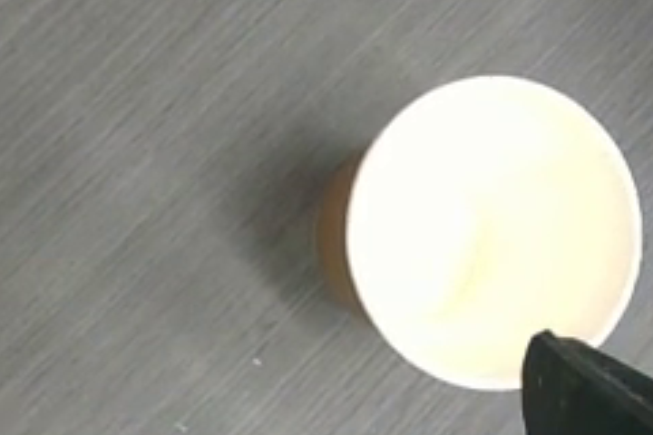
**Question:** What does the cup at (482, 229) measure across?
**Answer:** about 3 inches

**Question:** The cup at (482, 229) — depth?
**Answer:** about 12 inches

